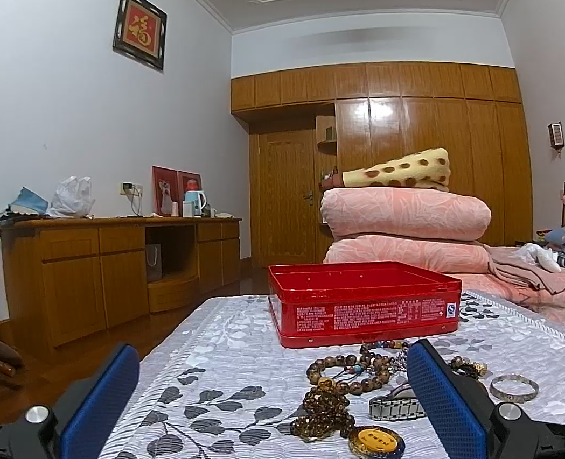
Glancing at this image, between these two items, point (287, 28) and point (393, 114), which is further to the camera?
point (287, 28)

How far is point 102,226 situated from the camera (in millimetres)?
1576

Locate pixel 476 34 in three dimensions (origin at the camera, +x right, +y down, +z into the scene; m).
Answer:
(2.402, -2.451, 3.062)

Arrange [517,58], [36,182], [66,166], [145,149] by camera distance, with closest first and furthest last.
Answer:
1. [36,182]
2. [66,166]
3. [145,149]
4. [517,58]

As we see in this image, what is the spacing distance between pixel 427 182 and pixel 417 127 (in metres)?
2.503

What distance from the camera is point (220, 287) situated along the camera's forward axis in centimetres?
280.3

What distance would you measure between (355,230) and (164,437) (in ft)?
3.577

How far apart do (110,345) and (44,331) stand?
35.9 centimetres

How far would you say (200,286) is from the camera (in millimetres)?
2463

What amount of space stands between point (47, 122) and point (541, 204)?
4.349 m

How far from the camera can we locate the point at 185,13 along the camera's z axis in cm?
288.6

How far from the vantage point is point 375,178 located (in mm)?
1220

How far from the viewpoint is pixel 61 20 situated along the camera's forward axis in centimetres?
152.6

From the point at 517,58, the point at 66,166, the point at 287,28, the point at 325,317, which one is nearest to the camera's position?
the point at 325,317

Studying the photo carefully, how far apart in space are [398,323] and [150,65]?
2.915 meters

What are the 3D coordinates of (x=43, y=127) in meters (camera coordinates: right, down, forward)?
(-1.445, -0.652, 1.570)

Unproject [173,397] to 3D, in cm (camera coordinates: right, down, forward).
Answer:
(-8.9, 13.8, 23.6)

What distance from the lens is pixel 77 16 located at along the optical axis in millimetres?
1644

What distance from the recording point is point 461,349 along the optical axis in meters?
0.326

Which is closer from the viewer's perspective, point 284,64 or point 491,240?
point 491,240

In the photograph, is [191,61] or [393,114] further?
[393,114]

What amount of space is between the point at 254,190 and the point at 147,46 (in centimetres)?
243.7

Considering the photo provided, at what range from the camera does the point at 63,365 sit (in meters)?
1.198
